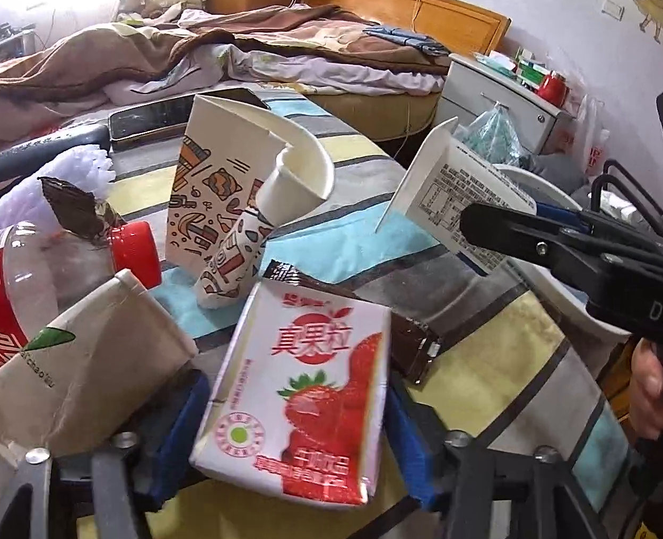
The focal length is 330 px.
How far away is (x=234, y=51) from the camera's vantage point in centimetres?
64.3

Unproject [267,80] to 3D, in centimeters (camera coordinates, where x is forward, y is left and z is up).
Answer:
(72.4, 14.9, 48.6)

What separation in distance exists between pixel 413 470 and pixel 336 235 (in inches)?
5.45

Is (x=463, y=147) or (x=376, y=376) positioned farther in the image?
(x=463, y=147)

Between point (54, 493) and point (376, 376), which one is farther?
point (376, 376)

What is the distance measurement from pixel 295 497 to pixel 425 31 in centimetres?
168.4

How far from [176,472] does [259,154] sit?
0.398ft

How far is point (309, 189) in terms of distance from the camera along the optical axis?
10.0 centimetres

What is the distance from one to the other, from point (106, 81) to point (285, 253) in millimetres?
726

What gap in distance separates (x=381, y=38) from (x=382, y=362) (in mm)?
1238

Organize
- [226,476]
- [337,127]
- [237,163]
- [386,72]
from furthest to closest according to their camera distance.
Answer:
[386,72] > [337,127] > [237,163] > [226,476]

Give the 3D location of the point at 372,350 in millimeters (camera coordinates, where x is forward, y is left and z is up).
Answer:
(105, -14, -27)

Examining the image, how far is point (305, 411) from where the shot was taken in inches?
3.47

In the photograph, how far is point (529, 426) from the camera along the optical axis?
0.130 meters

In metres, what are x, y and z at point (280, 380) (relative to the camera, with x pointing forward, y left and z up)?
(0.094, 0.015, -0.034)

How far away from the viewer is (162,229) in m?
0.170

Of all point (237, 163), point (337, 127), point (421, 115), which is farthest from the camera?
point (421, 115)

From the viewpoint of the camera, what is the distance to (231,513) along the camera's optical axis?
86 mm

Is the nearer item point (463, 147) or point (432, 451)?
point (432, 451)

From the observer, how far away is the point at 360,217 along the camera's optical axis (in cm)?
20.5

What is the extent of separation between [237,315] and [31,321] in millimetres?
91

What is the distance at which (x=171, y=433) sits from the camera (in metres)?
0.070

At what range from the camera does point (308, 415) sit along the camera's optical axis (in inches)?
3.45
